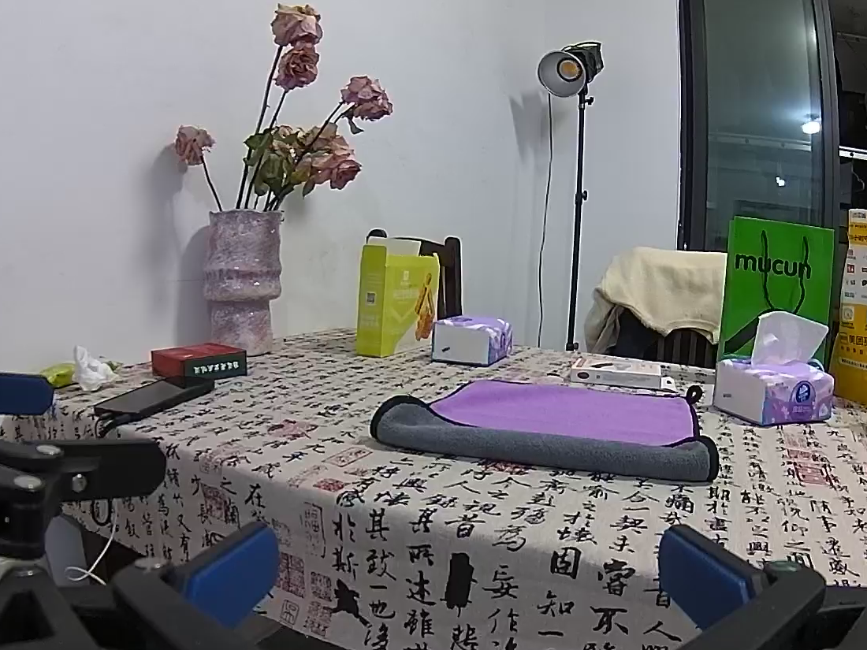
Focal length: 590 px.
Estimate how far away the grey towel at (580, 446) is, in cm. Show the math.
Real span ~ 29.3 cm
Opposite edges: (373, 418), (718, 465)
Apparent span = sqrt((718 - 373)**2 + (465 - 418)**2) = 348 px
Depth = focal length * real span / apparent span = 590 * 29.3 / 348 = 49.7 cm
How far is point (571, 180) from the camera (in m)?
2.123
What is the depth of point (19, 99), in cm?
54.1
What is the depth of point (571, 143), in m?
2.099
